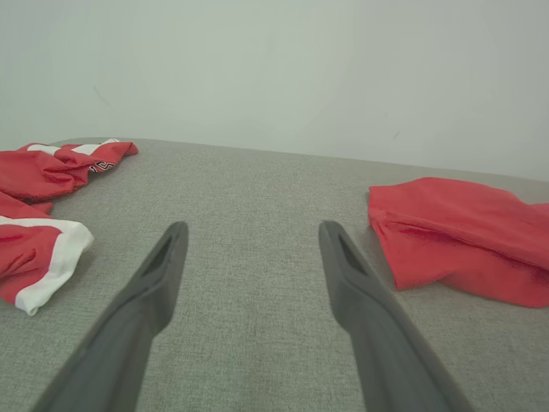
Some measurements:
Judging by depth only, is the spot at [534, 191] nearer to the viewer than the spot at [527, 334]? Return JSON.
=> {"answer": false}
What's the distance to the spot at [221, 356] from the camera position in m? Return JSON.
=> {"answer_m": 0.193}
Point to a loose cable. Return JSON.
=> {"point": null}
